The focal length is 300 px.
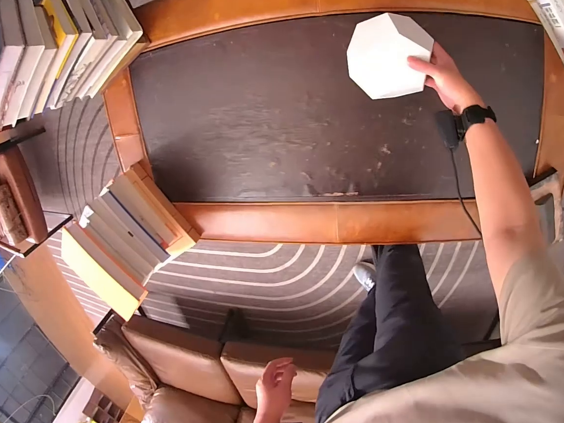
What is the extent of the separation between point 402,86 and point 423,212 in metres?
0.390

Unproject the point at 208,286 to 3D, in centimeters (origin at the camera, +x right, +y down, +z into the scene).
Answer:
(-45.3, 46.9, 178.3)

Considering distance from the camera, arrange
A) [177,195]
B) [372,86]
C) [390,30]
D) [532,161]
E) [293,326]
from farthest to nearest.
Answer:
[293,326] → [177,195] → [532,161] → [372,86] → [390,30]

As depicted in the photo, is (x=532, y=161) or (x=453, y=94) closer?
(x=453, y=94)

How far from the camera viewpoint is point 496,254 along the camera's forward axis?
310mm

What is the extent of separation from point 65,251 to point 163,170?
0.389 m

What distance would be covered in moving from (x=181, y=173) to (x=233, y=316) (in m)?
1.216

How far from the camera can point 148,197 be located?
858 mm

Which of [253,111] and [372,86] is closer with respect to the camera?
[372,86]

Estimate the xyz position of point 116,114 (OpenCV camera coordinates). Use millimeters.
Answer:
(-519, -283, 796)

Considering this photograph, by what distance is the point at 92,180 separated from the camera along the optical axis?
1.589 metres

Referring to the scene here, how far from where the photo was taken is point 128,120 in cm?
79.9

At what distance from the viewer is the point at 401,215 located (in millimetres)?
755

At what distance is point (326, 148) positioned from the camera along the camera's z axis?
71.2cm

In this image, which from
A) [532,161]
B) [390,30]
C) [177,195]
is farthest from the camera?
[177,195]

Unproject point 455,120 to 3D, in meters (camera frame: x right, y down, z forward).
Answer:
(0.292, -0.149, 0.429)

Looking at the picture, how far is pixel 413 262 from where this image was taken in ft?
2.505

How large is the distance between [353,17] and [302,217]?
1.718 ft

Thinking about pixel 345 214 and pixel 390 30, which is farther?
pixel 345 214

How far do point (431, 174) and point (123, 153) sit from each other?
903 mm

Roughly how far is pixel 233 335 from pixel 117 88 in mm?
1578

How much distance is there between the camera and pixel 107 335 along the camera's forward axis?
1472 millimetres

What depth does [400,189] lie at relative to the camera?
2.348 ft
